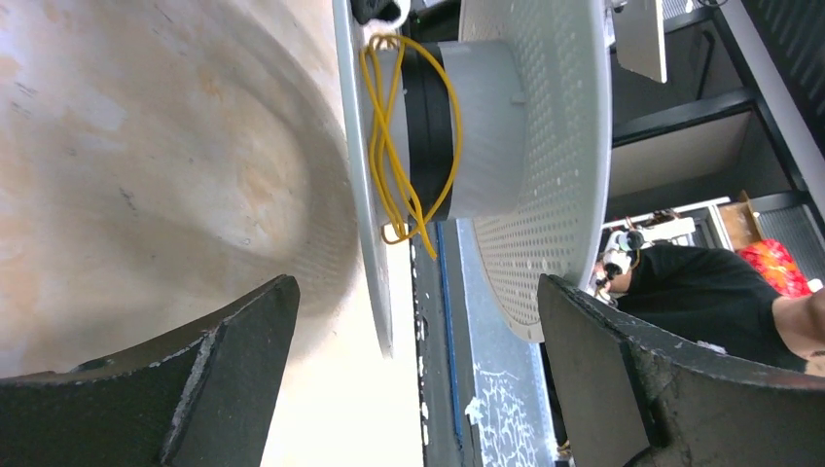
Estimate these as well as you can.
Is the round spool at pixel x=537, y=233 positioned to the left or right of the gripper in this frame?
I'm going with right.
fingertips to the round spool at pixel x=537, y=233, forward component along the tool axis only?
Approximately 2.5 centimetres.
